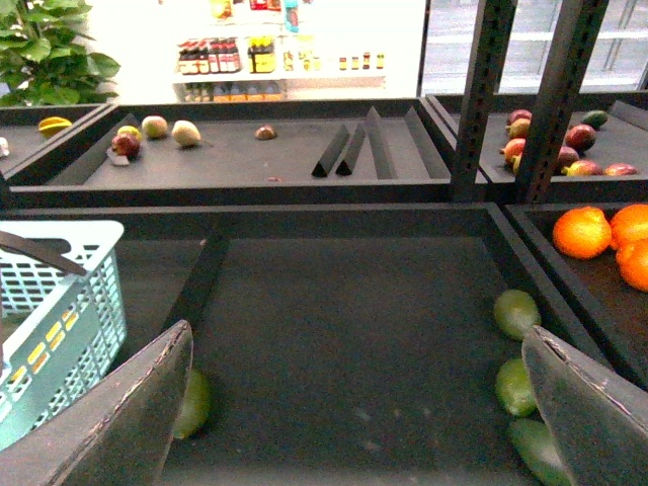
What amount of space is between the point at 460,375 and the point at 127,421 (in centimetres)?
56.9

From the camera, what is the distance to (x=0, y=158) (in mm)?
1331

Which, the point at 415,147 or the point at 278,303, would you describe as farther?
the point at 415,147

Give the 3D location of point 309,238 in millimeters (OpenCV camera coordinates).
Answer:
(-33, -20, 876)

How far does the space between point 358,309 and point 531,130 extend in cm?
50.3

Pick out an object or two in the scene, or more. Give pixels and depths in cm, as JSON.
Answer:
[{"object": "basket", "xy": [61, 303], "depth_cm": 43.6}]

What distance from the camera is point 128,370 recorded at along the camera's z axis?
0.08 metres

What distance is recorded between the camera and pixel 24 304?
619 millimetres

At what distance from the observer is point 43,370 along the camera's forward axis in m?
0.42

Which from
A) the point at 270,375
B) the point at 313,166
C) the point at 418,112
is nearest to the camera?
the point at 270,375

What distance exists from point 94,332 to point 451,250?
2.116ft

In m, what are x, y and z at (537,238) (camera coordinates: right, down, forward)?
(0.396, -0.017, 0.745)

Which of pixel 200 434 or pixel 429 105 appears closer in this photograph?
pixel 200 434

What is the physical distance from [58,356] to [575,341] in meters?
0.64

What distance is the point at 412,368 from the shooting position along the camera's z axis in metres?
0.58

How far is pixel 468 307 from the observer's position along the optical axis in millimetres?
685

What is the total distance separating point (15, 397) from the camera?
38.5cm

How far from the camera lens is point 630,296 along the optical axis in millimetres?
686
